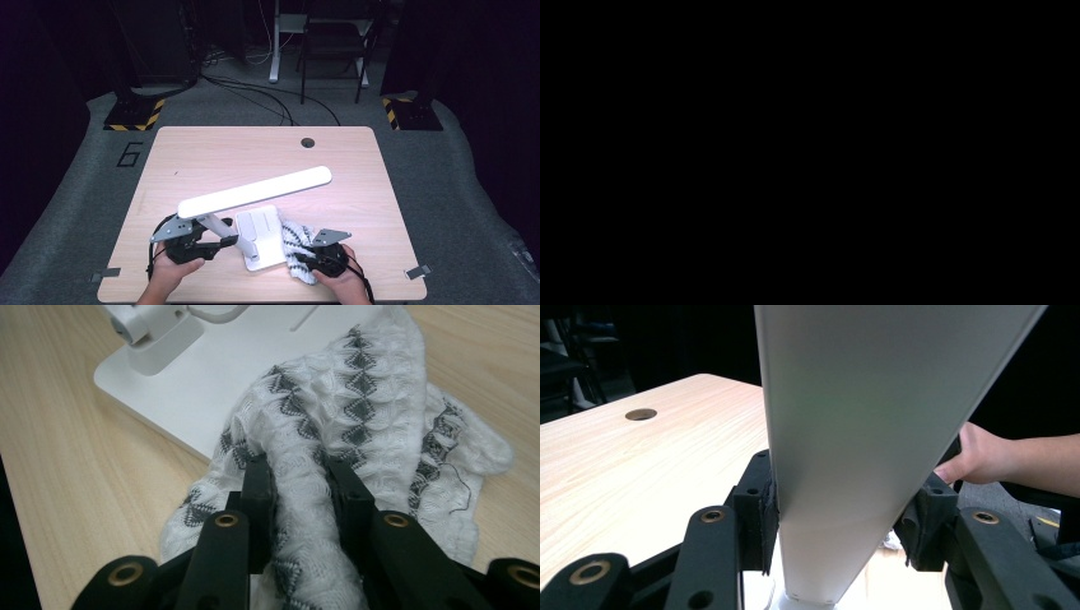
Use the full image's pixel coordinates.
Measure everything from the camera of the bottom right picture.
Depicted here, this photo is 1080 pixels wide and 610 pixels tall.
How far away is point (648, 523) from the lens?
11.33 inches

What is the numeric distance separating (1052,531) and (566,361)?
2358 millimetres

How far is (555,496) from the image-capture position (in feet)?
1.002

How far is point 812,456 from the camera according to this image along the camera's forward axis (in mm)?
70

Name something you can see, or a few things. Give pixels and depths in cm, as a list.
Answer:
- white bar (846,463): 7.0 cm

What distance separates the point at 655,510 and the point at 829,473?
29.4 centimetres

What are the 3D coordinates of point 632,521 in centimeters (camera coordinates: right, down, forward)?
(-18.6, 6.7, 28.7)

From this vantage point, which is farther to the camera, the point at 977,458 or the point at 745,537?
the point at 977,458

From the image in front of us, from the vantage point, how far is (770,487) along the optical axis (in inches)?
3.31

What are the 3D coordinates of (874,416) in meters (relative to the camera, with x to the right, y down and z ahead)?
(0.013, -0.009, 0.058)

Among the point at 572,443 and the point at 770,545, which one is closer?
the point at 770,545

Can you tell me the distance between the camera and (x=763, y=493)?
7.7 centimetres

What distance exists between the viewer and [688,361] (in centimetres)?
139.9

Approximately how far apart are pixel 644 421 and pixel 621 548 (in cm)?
27.3

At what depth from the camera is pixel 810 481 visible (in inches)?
3.05

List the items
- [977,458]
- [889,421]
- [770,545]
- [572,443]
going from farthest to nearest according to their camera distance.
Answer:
[572,443]
[977,458]
[770,545]
[889,421]

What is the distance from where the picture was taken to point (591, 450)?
383 millimetres

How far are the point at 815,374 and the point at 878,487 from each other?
3.8 centimetres
